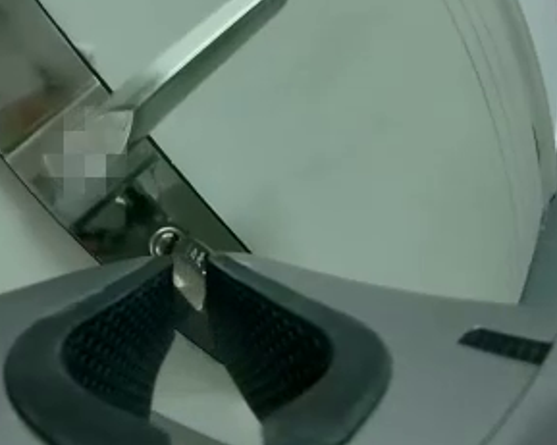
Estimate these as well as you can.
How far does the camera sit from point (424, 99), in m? 0.323 meters
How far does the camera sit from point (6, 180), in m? 0.106 meters
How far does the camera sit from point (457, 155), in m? 0.393 meters
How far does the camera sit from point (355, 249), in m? 0.281 meters
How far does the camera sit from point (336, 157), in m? 0.245 meters
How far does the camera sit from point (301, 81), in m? 0.209 meters
